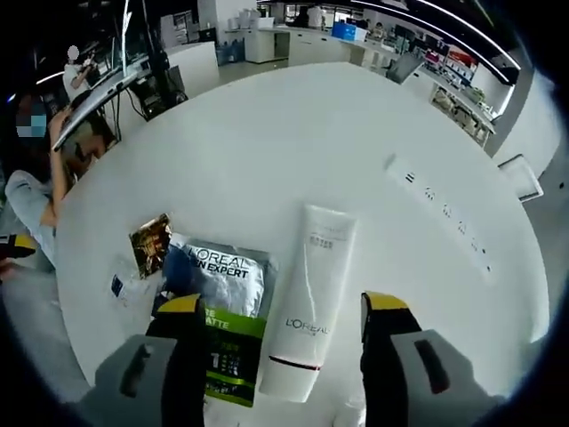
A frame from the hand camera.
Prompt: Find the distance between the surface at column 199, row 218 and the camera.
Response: 7.7 in.

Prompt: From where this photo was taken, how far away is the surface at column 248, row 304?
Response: 5.9 in.

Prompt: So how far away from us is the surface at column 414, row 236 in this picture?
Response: 7.4 in.

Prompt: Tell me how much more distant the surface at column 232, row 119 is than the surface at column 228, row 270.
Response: 5.2 in.

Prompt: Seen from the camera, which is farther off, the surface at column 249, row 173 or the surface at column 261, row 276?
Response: The surface at column 249, row 173.

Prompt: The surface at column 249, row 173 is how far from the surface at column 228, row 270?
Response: 4.9 in.

